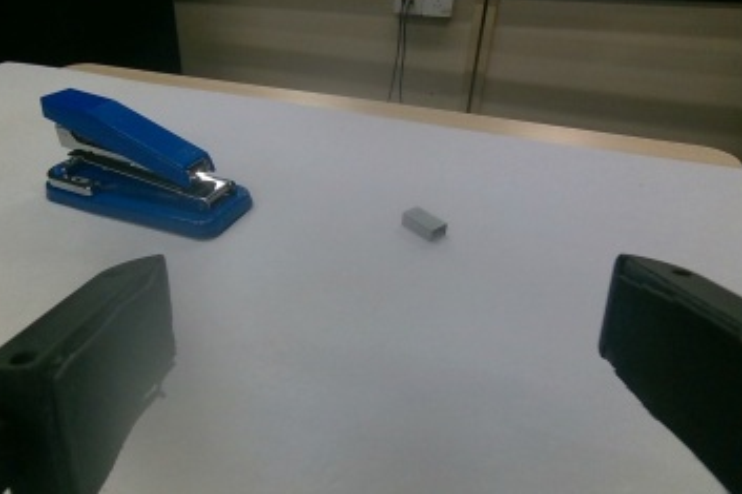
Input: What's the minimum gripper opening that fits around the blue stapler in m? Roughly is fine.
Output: 0.06 metres
